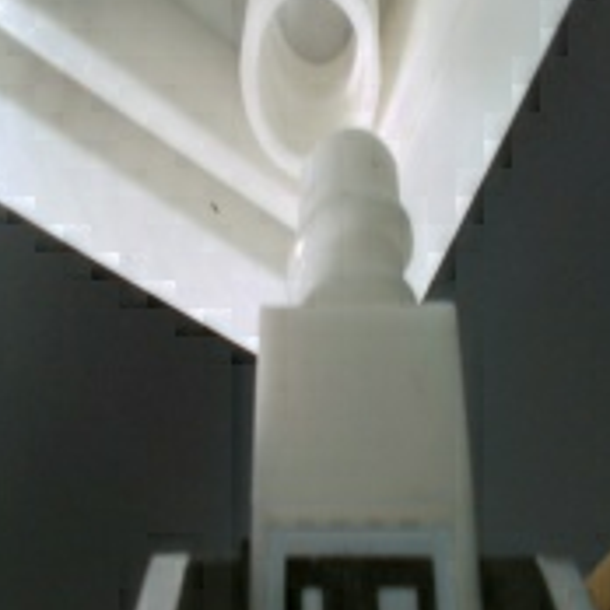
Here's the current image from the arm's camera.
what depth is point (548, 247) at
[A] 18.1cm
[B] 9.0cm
A
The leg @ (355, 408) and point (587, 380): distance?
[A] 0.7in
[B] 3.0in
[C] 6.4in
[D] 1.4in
C
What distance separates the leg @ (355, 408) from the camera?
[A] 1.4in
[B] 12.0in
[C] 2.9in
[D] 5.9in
C
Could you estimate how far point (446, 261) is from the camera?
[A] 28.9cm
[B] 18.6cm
B
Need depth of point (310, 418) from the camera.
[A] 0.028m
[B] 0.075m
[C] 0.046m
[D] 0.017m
B
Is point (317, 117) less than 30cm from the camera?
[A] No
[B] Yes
B
